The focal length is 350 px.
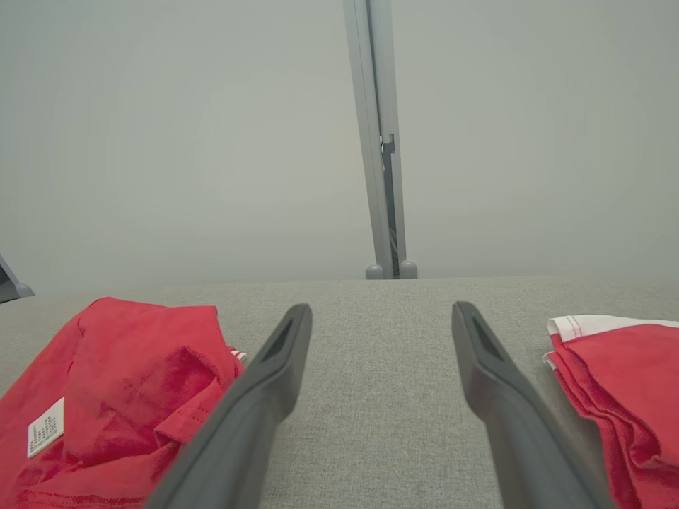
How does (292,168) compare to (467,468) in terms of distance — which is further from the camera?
(292,168)

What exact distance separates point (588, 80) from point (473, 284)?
1.351ft

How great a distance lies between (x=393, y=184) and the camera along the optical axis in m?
0.693

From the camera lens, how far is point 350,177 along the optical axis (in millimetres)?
694

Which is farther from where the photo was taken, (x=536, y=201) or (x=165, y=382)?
(x=536, y=201)

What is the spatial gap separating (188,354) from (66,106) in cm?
78.3

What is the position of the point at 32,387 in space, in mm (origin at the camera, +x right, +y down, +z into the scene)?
(-223, 97, 262)

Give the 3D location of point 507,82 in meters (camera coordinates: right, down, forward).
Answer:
(0.275, -0.284, 0.570)

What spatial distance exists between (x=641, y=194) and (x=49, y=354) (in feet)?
2.786

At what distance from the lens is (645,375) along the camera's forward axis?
0.200 metres

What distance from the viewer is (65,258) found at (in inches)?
36.94

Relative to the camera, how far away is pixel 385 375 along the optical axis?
0.942 feet

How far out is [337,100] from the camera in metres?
0.638

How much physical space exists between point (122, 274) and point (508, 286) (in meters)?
0.909

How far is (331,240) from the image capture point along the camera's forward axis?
0.765 meters

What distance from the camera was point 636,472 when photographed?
0.153m

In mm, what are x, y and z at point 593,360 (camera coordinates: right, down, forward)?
(174, 73, 218)

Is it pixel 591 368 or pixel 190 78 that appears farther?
pixel 190 78

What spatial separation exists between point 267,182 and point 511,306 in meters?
0.537

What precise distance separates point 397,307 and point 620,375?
21.9cm

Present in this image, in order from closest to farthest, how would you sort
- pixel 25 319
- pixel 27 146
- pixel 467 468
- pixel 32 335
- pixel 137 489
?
pixel 137 489 → pixel 467 468 → pixel 32 335 → pixel 25 319 → pixel 27 146

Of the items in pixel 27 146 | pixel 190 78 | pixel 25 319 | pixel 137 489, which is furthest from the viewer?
pixel 27 146

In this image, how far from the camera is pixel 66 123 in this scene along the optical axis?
2.514ft
